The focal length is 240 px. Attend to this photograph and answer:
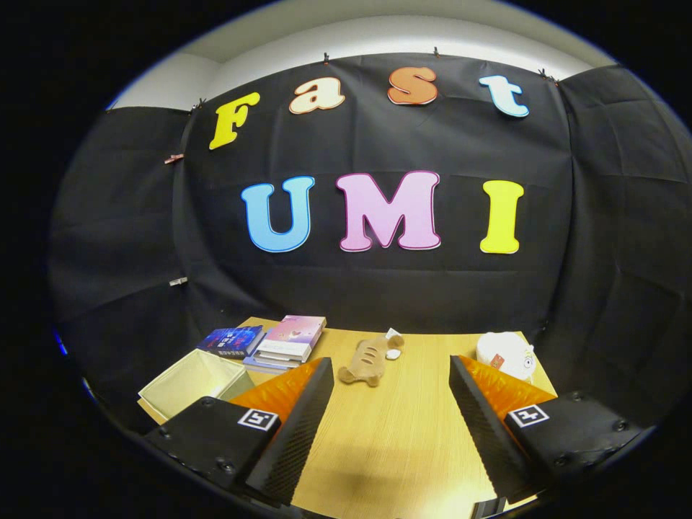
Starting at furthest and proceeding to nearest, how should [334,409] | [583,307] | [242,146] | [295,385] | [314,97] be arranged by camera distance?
[242,146] > [314,97] > [583,307] > [334,409] > [295,385]

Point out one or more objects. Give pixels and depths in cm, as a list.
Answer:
- tan plush toy (369, 361): 56.4 cm
- dark book (235, 341): 72.6 cm
- white plush (507, 353): 40.2 cm

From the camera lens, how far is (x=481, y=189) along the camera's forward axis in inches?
27.28

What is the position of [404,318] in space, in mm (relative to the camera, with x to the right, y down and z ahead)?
(221, 261, 866)

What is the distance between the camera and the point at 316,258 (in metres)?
0.906

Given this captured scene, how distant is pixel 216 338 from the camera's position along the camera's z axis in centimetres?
77.7

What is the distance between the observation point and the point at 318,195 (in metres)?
0.847

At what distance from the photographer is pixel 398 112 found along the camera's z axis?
699 millimetres

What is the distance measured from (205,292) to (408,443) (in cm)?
119.5

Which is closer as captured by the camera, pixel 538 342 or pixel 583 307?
pixel 583 307

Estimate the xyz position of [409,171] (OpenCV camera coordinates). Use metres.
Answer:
(0.203, -0.352, 0.744)

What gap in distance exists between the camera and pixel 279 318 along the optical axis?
106.0cm

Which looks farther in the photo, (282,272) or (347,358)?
(282,272)

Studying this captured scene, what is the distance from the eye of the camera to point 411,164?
73.7 cm

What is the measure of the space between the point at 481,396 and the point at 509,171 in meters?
0.886

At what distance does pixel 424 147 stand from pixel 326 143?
356 millimetres

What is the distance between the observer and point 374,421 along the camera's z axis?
1.326 ft
